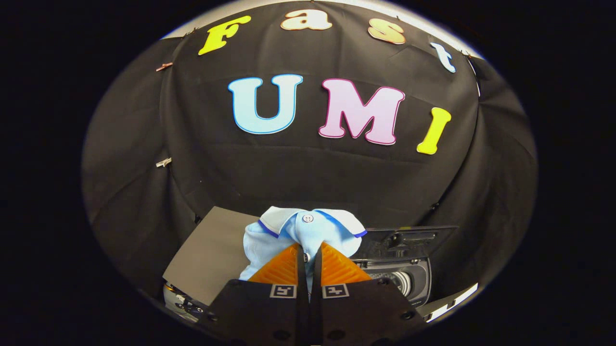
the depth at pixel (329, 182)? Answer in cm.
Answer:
76.8 centimetres
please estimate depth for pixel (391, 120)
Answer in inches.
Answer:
22.1 inches
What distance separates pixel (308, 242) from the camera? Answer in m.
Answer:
0.131 metres
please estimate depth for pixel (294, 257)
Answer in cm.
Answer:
10.9 centimetres
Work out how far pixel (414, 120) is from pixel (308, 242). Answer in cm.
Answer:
71.3 centimetres
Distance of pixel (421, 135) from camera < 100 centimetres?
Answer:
yes
